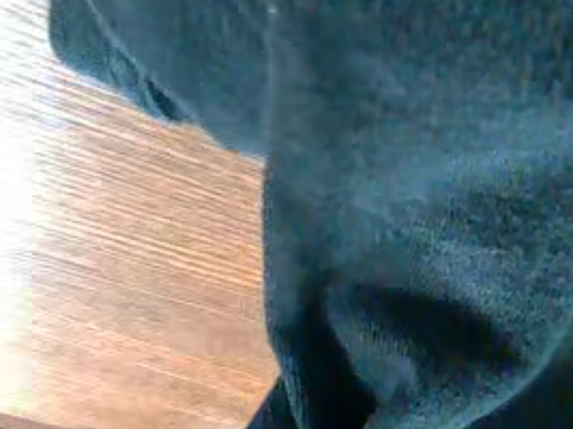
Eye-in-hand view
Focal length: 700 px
Input: Depth to the point at (134, 406), please.
Output: 10.2 in
Input: What's the spatial distance between the point at (376, 271) and the point at (59, 31)?
Output: 3.1 in
Input: am i right that the point at (56, 297) is further from camera than the point at (376, 271)
Write 1 for yes and 0 for no.
Output: 1
Input: Depth estimate for the point at (237, 185), please.
Output: 6.8 in
Input: Given the point at (565, 39) and the point at (185, 219), return the one closer to the camera.
Output: the point at (565, 39)
Input: quick q: the point at (59, 31) under 8 in from the cam? Write 1 for yes and 0 for no.
Output: 1
Input: What's the 3D distance the point at (56, 297) to the point at (134, 406)?
Output: 2.5 in
